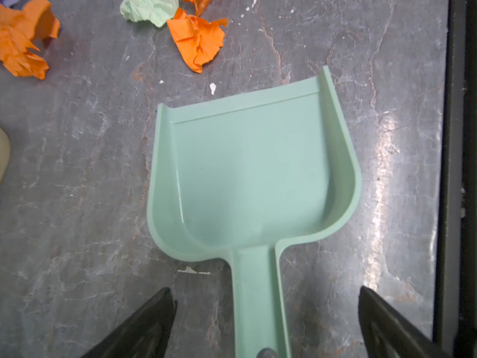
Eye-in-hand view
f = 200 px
gripper-frame up/down to the teal plastic dustpan at <255, 184>:
16 millimetres up.
sideways move to the teal plastic dustpan at <255, 184>:
7 millimetres left.
fingertip advance needed to reach the teal plastic dustpan at <255, 184>:
78 millimetres.
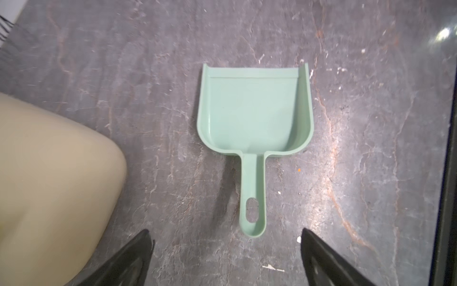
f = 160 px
gripper-frame up/down to the teal plastic dustpan at <254, 120>:
17 millimetres up.
sideways move to the teal plastic dustpan at <254, 120>:
41 millimetres right.
fingertip advance needed to reach the teal plastic dustpan at <254, 120>:
150 millimetres.
